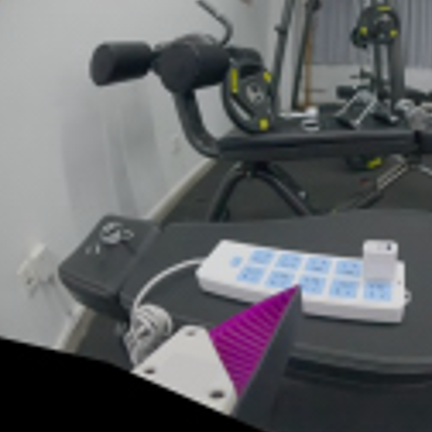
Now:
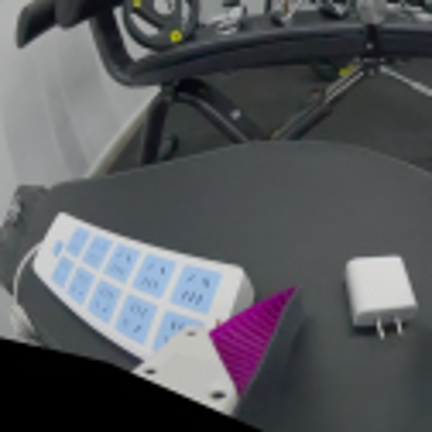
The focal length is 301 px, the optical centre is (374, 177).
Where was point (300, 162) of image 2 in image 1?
[403, 220]
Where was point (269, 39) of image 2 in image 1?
[346, 138]
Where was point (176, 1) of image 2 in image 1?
[264, 95]
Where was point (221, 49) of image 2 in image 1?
[309, 142]
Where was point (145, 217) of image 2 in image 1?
[311, 246]
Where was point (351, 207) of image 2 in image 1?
out of view
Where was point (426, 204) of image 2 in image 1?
out of view
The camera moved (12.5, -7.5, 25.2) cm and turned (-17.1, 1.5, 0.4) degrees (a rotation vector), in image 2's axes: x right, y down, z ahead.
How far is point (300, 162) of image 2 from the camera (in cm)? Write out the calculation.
Same point in image 1: (403, 220)
Lens distortion: small
Corrected for the turn = (403, 220) rotated by (17.1, -1.5, -0.4) degrees = (395, 129)
Shift in x = 395 - 300 = 95 px
Pixels from centre = 395 - 374 = 21 px
Depth = (focal length · move right - pixels from centre · move ahead) / shift = (301 · 12.5 - 21 · 25.2) / 95 = (3762.5 - 529.2) / 95 = 3233.3 / 95 = 34.0 cm
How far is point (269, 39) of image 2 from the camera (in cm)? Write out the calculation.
Same point in image 1: (346, 138)
Lens distortion: too large to triangulate
Estimated depth ≈ 59.3 cm
